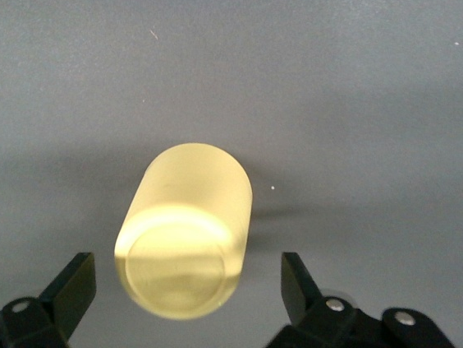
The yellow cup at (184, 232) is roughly 0.059 m across.
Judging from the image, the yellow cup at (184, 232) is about 0.101 m long.
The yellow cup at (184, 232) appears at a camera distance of 0.133 m.
